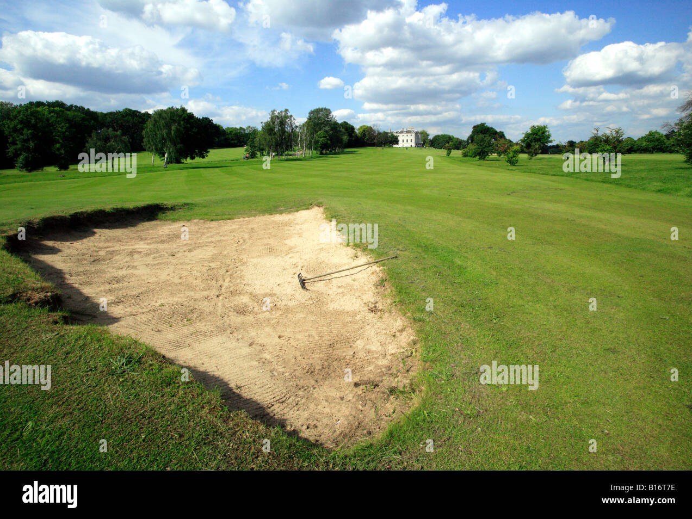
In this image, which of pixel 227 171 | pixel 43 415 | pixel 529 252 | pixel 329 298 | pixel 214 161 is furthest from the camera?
pixel 214 161

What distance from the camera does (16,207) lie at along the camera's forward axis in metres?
17.3

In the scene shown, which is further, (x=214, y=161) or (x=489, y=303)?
(x=214, y=161)

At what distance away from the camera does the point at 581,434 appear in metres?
4.99

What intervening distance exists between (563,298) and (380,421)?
6.47 metres

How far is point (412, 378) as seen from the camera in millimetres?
6794

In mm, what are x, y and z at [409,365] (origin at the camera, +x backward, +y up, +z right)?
(-7231, -2267, 1352)

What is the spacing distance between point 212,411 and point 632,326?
9148mm

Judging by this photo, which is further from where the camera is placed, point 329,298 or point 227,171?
point 227,171

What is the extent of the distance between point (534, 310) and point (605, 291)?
115 inches

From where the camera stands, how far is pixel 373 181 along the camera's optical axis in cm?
3723

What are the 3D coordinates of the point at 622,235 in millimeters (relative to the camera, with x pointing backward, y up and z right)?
(-15296, 1096, 12537)

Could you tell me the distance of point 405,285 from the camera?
32.5 feet

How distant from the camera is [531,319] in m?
8.13

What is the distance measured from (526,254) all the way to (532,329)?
5685mm

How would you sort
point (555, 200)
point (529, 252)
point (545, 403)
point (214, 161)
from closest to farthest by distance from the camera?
point (545, 403)
point (529, 252)
point (555, 200)
point (214, 161)

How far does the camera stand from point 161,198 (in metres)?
23.1

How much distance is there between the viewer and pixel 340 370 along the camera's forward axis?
7485mm

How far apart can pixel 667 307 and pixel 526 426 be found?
6.64 metres

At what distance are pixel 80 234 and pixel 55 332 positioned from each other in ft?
34.3

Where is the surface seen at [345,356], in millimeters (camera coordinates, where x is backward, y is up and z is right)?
(-8000, -2273, -5)

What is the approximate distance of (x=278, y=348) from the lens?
8232 mm

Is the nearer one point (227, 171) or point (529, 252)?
point (529, 252)
